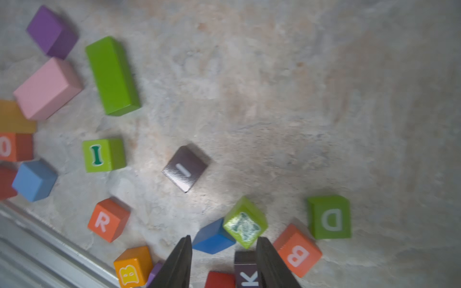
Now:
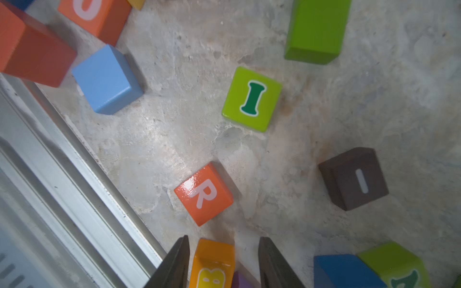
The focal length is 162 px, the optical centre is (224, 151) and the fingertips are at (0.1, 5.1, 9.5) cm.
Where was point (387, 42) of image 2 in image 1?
[168, 74]
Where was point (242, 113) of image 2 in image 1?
[94, 166]
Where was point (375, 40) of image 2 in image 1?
[161, 77]
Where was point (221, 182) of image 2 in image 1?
[112, 209]
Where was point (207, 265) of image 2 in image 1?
[122, 265]
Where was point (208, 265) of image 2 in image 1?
[123, 265]
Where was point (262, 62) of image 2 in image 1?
[107, 125]
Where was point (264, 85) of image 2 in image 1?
[99, 145]
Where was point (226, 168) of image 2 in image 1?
[119, 198]
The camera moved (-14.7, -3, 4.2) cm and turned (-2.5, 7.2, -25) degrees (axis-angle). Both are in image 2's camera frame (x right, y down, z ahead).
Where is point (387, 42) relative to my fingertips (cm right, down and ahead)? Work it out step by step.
In image 1: (168, 74)
Lens distortion: small
Without the rotation = (168, 74) rotated by (2.5, -7.2, 25) degrees = (186, 40)
Disparity in x = 186 - 387 = -201 px
Pixels from centre = 186 - 224 = -38 px
Depth = (focal length · move right - pixels from centre · move ahead) / disparity = (162 · (-14.7) - (-38) · 4.2) / (-201) = (-2381.4 - (-159.6)) / (-201) = -2221.8 / (-201) = 11.1 cm
Right of the camera ≈ 11.2 cm
Down from the camera ≈ -7.0 cm
From the fingertips = (right, down, depth) - fingertips = (11.2, -7.0, 11.1) - (0.1, 5.1, 9.5) = (11.1, -12.1, 1.6) cm
Between the fingers? no
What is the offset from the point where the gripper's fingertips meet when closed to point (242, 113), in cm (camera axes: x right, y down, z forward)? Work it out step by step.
In image 1: (94, 166)
Lens distortion: small
Without the rotation = (94, 166) rotated by (2.5, -7.2, 25) degrees = (65, 92)
Disparity in x = 65 - 242 = -177 px
Pixels from centre = 65 - 224 = -159 px
Depth = (focal length · move right - pixels from centre · move ahead) / disparity = (162 · (-14.7) - (-159) · 4.2) / (-177) = (-2381.4 - (-667.8)) / (-177) = -1713.6 / (-177) = 9.7 cm
Right of the camera ≈ 1.1 cm
Down from the camera ≈ -2.1 cm
From the fingertips = (right, down, depth) - fingertips = (1.1, -2.1, 9.7) - (0.1, 5.1, 9.5) = (1.0, -7.2, 0.2) cm
Between the fingers? no
